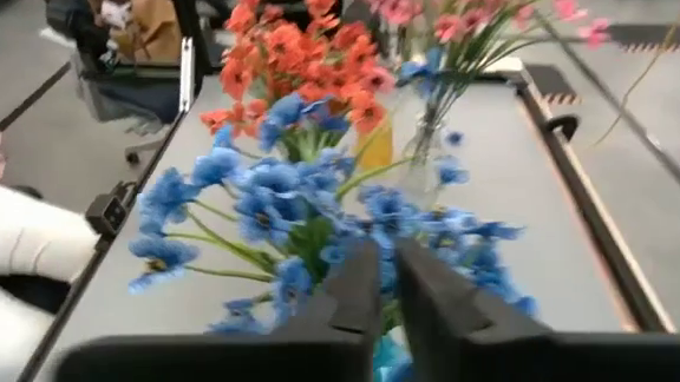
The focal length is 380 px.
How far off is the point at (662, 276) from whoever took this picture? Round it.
That's 1.5 meters.
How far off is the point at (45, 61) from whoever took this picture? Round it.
That's 2.6 meters.
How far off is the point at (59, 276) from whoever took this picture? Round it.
That's 0.8 meters.
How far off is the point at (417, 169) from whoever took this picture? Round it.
That's 0.6 meters.
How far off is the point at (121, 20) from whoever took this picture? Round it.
That's 1.4 meters.
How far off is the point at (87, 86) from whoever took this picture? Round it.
That's 1.4 meters.
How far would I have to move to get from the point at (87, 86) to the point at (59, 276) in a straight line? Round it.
I'd say 0.9 meters.
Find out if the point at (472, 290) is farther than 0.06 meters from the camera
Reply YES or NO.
YES
